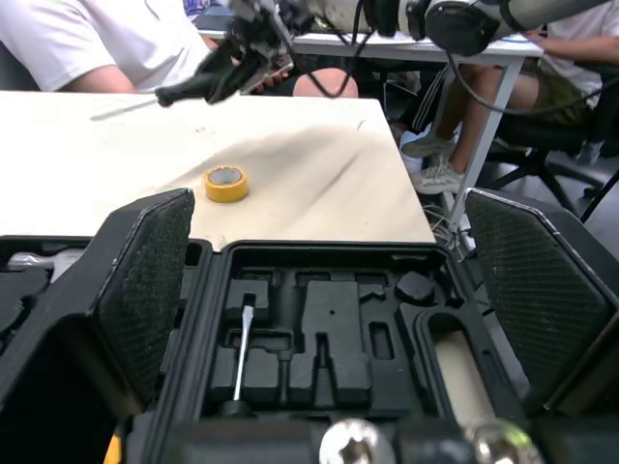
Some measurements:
Which object, the surface at (190, 323) or the surface at (173, 293), has more distance to the camera?
the surface at (190, 323)

For this image, is the camera closer to the surface at (164, 153) or not, when compared with the surface at (467, 129)? Reply YES or NO.
YES

Work out how far the surface at (348, 257) is from the camera's viewpoint. In cm, please.
approximately 30.2 cm

What distance is the surface at (398, 215) from the camera at? In cm, please.
approximately 37.9 cm

